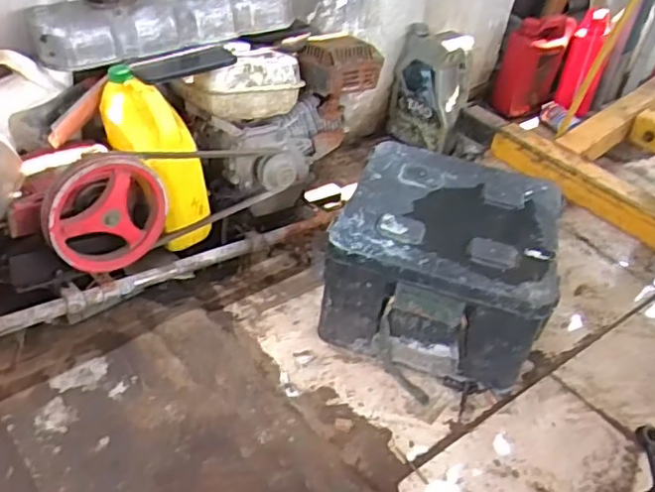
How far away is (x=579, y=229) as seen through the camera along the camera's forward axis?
150.8cm

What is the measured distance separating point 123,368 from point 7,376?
17.6cm

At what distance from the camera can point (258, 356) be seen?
1.099 metres

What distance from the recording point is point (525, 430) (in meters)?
1.024

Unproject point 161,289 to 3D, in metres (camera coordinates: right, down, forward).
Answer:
(-0.300, 0.078, 1.129)

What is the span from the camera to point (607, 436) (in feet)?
3.373

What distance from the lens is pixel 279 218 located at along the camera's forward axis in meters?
1.288

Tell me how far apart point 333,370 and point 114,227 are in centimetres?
43.5

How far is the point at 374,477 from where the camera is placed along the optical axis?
94.3 cm

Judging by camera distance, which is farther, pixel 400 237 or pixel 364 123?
pixel 364 123

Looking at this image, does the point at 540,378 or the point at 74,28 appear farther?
the point at 540,378

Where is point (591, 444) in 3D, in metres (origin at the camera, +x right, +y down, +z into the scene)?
(0.428, 0.322, 1.014)

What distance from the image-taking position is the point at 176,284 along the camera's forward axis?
117.3 centimetres

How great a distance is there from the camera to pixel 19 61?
1005 millimetres

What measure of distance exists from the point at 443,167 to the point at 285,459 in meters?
0.614

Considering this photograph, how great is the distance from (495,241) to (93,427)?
68.7 centimetres

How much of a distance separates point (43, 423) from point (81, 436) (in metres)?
0.068

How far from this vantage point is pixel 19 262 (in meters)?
0.956

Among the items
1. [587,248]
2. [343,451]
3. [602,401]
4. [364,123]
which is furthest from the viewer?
[364,123]

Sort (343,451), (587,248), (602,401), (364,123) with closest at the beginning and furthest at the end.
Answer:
(343,451) → (602,401) → (587,248) → (364,123)

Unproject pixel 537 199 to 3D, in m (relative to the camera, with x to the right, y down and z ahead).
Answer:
(0.375, -0.083, 1.121)

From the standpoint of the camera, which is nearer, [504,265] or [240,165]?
[504,265]

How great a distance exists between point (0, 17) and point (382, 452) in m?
0.906
